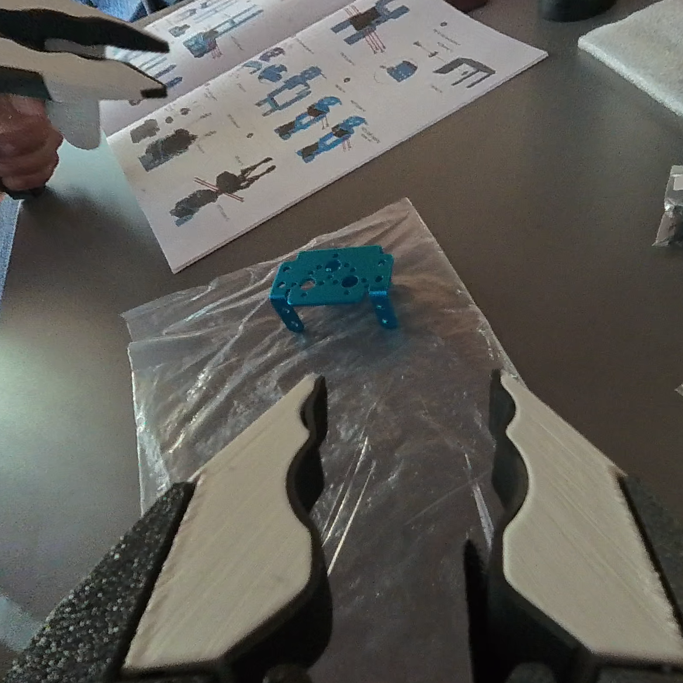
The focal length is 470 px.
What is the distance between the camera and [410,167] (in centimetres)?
31.0

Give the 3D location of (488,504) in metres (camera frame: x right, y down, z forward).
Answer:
(0.056, 0.062, 0.163)

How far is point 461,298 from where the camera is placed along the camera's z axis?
23.0 centimetres

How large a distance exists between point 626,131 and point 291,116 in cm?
23.4

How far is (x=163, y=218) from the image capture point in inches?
14.27

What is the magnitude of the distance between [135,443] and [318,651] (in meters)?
0.20

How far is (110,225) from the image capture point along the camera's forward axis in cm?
37.8

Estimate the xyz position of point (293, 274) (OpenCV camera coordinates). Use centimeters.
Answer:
(-2.0, -2.9, 24.3)

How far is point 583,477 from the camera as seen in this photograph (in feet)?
0.27

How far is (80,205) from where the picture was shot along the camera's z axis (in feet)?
1.34

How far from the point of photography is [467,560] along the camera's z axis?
15.2 cm

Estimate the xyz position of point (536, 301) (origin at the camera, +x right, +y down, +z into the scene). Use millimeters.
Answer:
(92, -17, 214)

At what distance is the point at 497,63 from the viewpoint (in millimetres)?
351

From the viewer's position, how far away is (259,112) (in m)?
0.41
